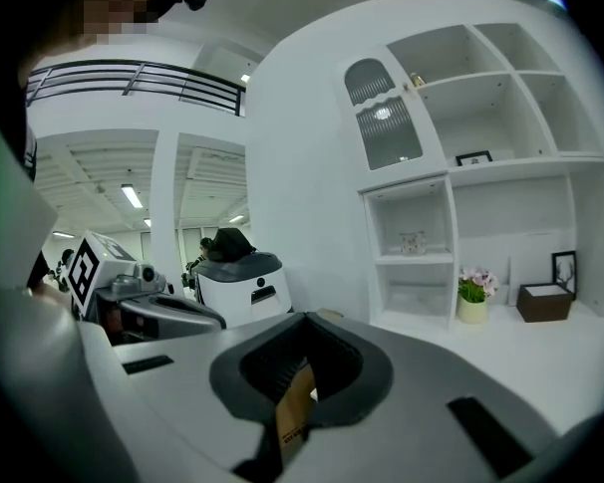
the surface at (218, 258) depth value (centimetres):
77.6
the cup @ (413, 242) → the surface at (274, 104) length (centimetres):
169.1
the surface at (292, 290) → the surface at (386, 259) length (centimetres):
88.1
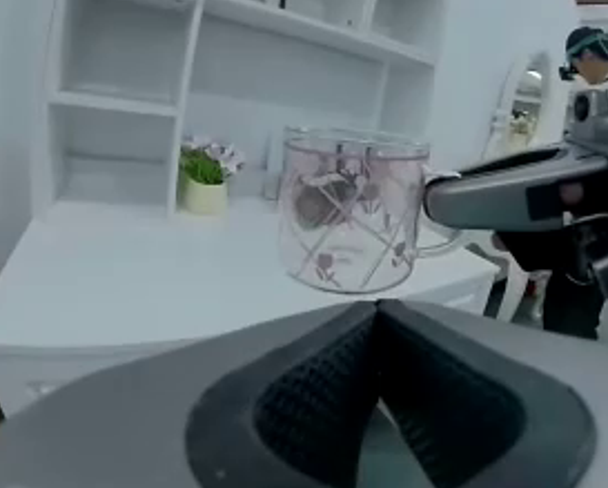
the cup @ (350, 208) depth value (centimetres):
16.8
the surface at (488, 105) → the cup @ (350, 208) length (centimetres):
162.7
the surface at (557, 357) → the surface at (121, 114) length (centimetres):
97.9
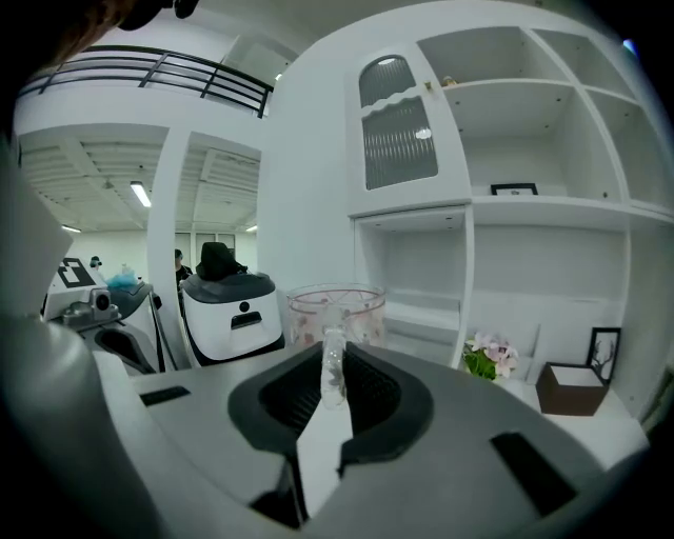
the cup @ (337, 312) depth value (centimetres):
11.8
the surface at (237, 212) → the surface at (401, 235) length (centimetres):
460.8
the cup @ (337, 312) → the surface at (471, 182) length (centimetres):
59.9
